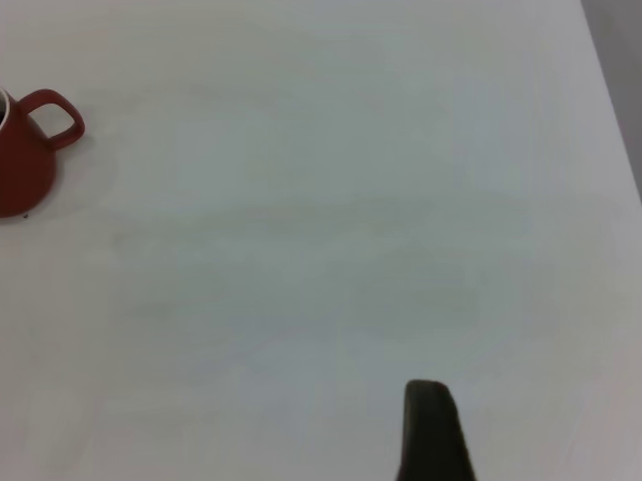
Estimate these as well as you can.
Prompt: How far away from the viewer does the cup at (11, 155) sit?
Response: ~523 mm

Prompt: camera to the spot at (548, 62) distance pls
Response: ~646 mm

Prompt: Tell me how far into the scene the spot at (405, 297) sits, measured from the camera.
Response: ~525 mm

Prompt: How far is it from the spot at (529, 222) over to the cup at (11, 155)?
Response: ~426 mm

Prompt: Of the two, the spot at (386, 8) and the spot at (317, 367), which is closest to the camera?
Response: the spot at (317, 367)

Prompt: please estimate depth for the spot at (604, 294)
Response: ~525 mm

